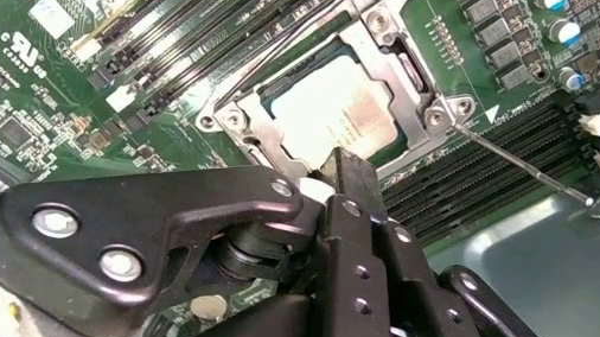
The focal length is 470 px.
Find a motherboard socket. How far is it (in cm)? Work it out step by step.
Location: (332, 103)
Endpoints: (301, 34), (407, 165)
Size in pixels = sqrt((407 - 301)^2 + (165 - 34)^2) = 169 px
Actual size ≈ 7.3 cm
Distance = focal length * actual size / size in pixels = 470 * 7.3 / 169 = 20.3 cm
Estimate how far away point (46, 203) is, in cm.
7.2
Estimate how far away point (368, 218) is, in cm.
12.0
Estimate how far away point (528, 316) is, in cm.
18.8
